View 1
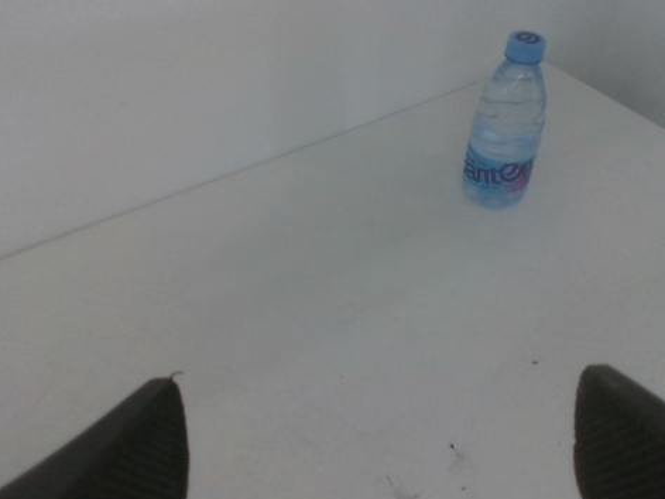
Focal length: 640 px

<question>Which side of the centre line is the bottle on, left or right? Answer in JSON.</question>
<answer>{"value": "right"}</answer>
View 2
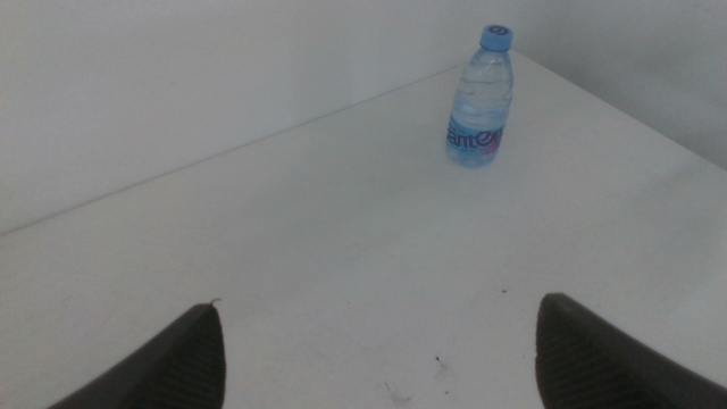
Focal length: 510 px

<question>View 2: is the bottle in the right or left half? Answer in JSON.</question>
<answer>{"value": "right"}</answer>
